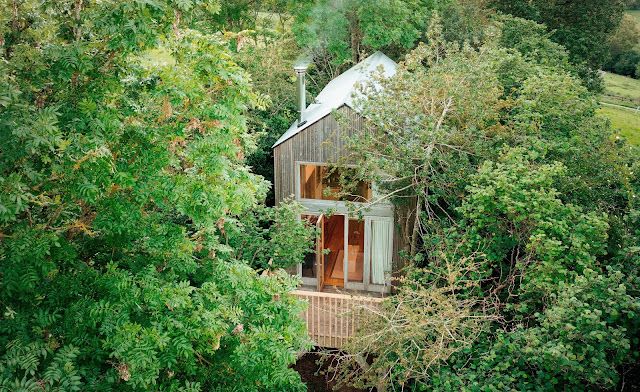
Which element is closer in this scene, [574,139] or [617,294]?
[617,294]

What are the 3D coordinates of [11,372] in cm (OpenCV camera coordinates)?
(-324, 186, 559)

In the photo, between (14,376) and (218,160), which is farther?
(218,160)

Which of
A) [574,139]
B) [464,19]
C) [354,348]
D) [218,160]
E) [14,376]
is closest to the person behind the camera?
[14,376]

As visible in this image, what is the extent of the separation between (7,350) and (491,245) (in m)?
7.47

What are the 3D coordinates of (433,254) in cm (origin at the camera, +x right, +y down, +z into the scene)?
(212, 109, 994)

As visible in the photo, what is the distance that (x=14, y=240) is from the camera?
614 centimetres

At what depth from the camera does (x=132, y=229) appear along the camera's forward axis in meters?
7.12

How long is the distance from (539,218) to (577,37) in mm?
16359

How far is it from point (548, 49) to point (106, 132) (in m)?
15.0

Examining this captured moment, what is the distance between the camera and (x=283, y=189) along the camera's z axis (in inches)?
549

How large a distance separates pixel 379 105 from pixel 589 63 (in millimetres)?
15158

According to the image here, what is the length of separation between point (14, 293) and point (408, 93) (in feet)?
28.0

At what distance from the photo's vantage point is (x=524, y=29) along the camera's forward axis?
18000 millimetres

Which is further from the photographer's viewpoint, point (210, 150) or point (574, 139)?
point (574, 139)

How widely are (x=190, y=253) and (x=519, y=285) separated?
18.4ft

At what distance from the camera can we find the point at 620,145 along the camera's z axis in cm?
1149

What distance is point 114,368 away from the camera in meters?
6.62

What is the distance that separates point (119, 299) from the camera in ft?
22.1

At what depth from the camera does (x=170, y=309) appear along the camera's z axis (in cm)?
700

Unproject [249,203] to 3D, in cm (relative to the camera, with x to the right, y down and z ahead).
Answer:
(-105, 11, 792)

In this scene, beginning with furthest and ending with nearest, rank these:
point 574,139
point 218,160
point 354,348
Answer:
point 574,139 > point 354,348 > point 218,160

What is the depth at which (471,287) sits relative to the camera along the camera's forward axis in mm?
9375
